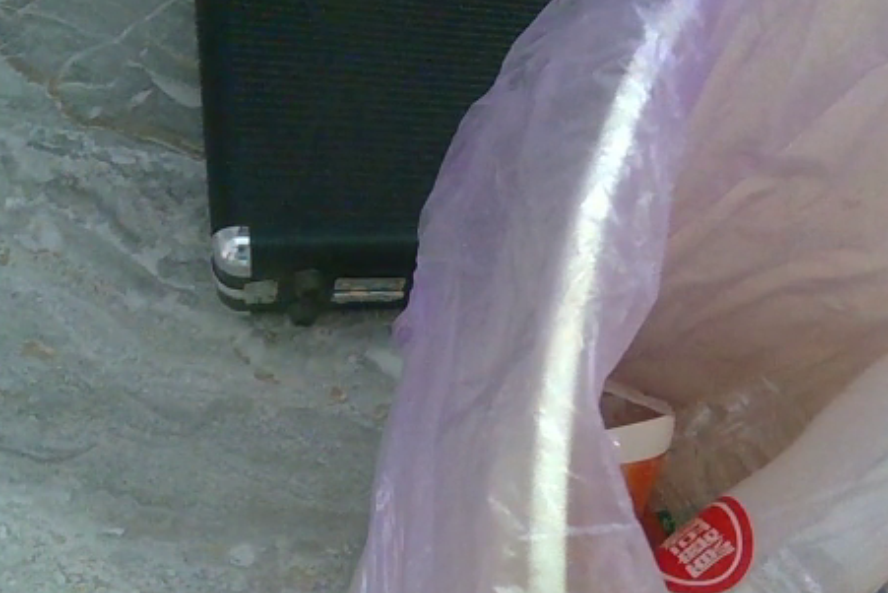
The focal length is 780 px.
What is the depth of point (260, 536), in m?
0.338
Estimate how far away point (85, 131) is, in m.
0.369
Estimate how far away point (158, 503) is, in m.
0.330
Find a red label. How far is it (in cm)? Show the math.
Position in the image: (703, 558)
Opposite edges: (688, 525), (734, 584)
Size in pixels = sqrt((734 - 688)**2 + (584 - 525)**2) = 75 px
Physical size ~ 2.1 cm
Distance from the camera = focal length * physical size / size in pixels = 780 * 2.1 / 75 = 21.8 cm
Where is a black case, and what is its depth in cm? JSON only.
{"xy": [349, 46], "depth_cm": 35.1}
